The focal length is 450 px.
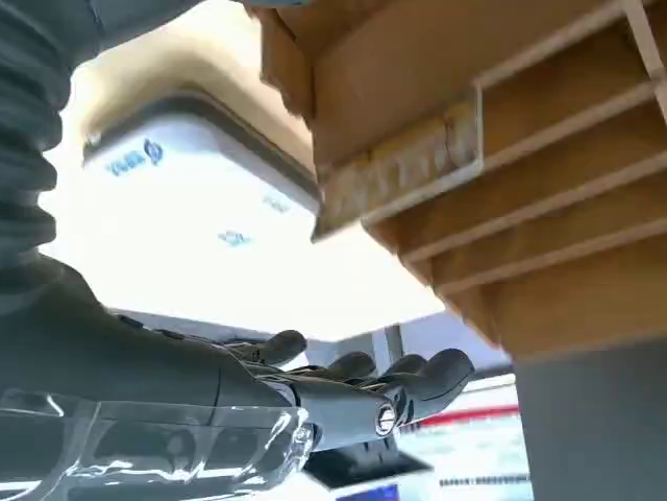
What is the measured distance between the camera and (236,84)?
0.756 feet

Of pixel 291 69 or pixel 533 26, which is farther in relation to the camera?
pixel 291 69

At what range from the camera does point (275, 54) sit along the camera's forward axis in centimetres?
16.3

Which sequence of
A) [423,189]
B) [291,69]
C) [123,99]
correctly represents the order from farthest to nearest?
[123,99] > [291,69] > [423,189]

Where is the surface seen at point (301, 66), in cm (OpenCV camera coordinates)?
(-1.2, -7.0, 17.2)

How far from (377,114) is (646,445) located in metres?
0.252

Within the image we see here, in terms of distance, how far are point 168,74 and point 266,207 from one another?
3.67 inches

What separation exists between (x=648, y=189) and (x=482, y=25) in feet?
0.289

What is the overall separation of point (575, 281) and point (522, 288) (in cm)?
2.6

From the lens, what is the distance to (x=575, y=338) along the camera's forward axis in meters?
0.201

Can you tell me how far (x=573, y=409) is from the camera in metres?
0.278

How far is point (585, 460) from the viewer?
0.870ft

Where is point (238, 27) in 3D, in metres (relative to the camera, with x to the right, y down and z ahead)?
(-0.042, -0.098, 0.201)

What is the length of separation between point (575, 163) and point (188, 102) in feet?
0.566

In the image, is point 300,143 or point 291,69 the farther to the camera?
point 300,143

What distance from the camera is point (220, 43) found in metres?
0.207

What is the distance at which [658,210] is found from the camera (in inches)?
5.97

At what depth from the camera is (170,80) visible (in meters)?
0.224

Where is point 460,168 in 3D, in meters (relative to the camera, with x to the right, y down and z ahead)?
(0.030, -0.019, 0.104)

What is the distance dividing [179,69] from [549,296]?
0.688 ft

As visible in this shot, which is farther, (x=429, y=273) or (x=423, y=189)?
(x=429, y=273)

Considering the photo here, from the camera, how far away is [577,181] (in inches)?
5.71

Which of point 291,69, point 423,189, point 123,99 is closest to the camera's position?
point 423,189
